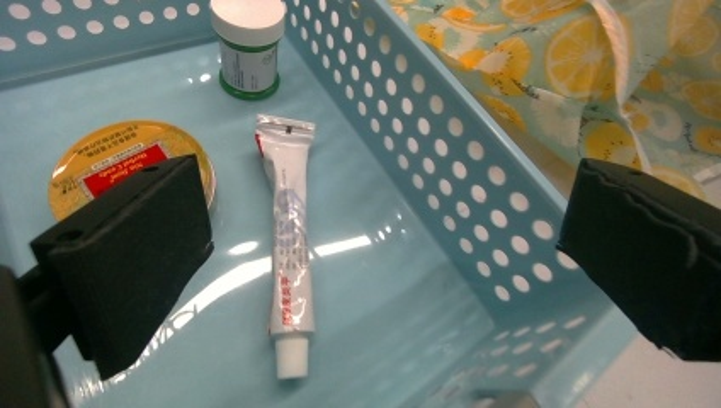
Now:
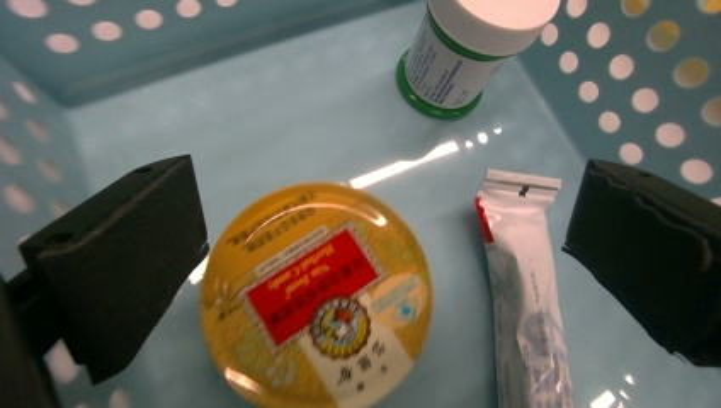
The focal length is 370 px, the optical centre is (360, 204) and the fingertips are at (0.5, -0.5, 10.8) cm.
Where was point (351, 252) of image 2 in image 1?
[158, 156]
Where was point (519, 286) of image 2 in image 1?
[274, 177]
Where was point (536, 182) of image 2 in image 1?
[297, 124]
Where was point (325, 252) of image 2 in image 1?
[141, 156]
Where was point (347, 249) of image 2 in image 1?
[156, 154]
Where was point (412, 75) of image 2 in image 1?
[224, 72]
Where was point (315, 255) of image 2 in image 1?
[133, 158]
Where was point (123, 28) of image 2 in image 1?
[17, 42]
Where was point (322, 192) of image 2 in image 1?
[142, 125]
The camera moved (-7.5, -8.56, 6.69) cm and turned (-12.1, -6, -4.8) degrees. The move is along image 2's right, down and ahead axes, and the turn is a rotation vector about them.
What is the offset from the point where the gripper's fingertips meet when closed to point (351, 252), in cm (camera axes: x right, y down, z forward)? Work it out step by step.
Match in image 1: (158, 156)
Lens distortion: small
Without the rotation = (158, 156) rotated by (12.1, 6, 4.8) degrees = (204, 62)
Parallax in y = 62 − 252 = -190 px
Pixels from centre = 62 − 204 = -142 px
Depth = (focal length × move down − pixels from centre × move ahead) / parallax = (370 × (-8.56) − (-142) × 6.69) / (-190) = (-3167.2 − (-949.98)) / (-190) = -2217.22 / (-190) = 11.7 cm
Right of the camera = (x − centre x) × depth / focal length = (351 − 360) × 11.7 / 370 = -0.3 cm
Down from the camera = (y − centre y) × depth / focal length = (252 − 204) × 11.7 / 370 = 1.5 cm
From the fingertips = (right, down, depth) − fingertips = (-0.3, 1.5, 11.7) − (0.5, -0.5, 10.8) = (-0.8, 2.0, 0.9) cm
If I closed now, would that point be between the fingertips? no
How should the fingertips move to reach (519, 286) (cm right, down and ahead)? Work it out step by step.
Match in image 1: (274, 177)
Lens distortion: small
Without the rotation = (274, 177) rotated by (12.1, 6, 4.8) degrees = (317, 92)
Parallax in x = 317 − 519 = -202 px
Pixels from centre = 317 − 360 = -43 px
Depth = (focal length × move right − pixels from centre × move ahead) / parallax = (370 × (-7.5) − (-43) × 6.69) / (-202) = (-2775 − (-287.67)) / (-202) = -2487.33 / (-202) = 12.3 cm
Right of the camera = (x − centre x) × depth / focal length = (519 − 360) × 12.3 / 370 = 5.3 cm
Down from the camera = (y − centre y) × depth / focal length = (286 − 204) × 12.3 / 370 = 2.7 cm
From the fingertips = (right, down, depth) − fingertips = (5.3, 2.7, 12.3) − (0.5, -0.5, 10.8) = (4.8, 3.2, 1.5) cm
If I closed now, would that point be between the fingertips? no
